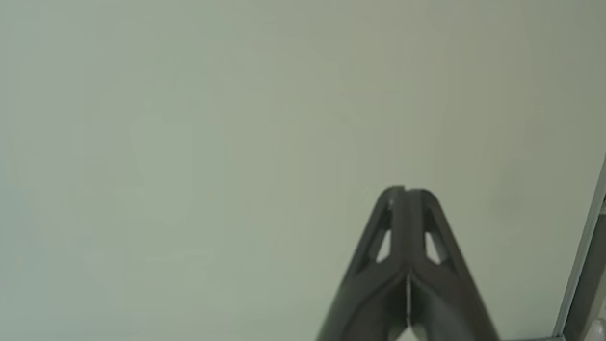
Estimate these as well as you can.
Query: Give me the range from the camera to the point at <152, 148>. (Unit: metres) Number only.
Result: 0.702
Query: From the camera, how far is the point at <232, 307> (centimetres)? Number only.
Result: 85.2
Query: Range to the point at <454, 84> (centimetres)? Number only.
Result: 62.5
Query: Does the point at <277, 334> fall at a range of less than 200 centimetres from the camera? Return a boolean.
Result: True
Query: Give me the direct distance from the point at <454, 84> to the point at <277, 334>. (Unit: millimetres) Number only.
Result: 553
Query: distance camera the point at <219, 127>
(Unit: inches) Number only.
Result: 26.8
